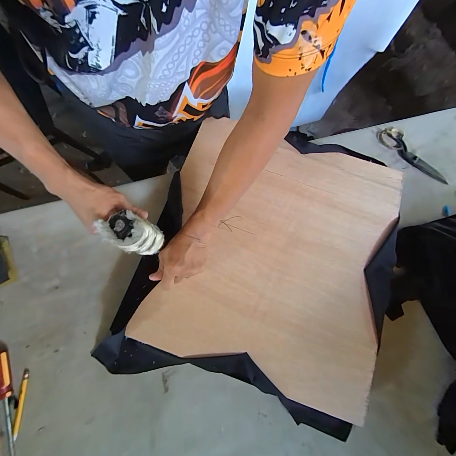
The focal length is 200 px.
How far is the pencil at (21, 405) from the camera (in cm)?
41.5
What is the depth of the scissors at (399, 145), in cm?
58.1
